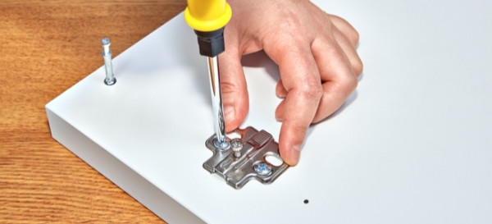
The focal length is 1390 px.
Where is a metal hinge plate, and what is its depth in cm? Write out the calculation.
Location: (246, 158)
Endpoints: (203, 163), (280, 157)
Span in pixels = sqrt((280 - 203)^2 + (163 - 157)^2) = 77 px
Real span ≈ 5.4 cm
Distance = focal length * real span / span in pixels = 1390 * 5.4 / 77 = 97.5 cm
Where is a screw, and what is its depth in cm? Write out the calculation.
Location: (107, 61)
Endpoints: (104, 38), (111, 84)
Span in pixels = sqrt((111 - 104)^2 + (84 - 38)^2) = 47 px
Real span ≈ 3.5 cm
Distance = focal length * real span / span in pixels = 1390 * 3.5 / 47 = 103.5 cm
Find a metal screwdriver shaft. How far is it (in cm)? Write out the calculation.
Location: (216, 102)
Endpoints: (211, 57), (221, 148)
Span in pixels = sqrt((221 - 211)^2 + (148 - 57)^2) = 92 px
Real span ≈ 6.4 cm
Distance = focal length * real span / span in pixels = 1390 * 6.4 / 92 = 96.7 cm
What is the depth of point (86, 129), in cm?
100.2
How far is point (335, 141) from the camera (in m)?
0.990
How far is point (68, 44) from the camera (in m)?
1.108
